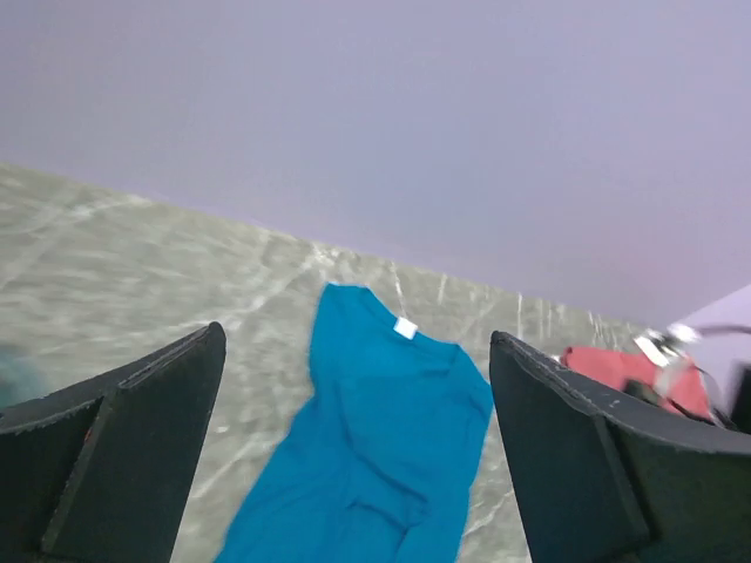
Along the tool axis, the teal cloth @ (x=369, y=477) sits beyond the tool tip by 7.1 centimeters.
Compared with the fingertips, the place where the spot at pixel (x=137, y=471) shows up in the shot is lower.
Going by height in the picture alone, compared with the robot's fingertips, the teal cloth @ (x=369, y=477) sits lower.
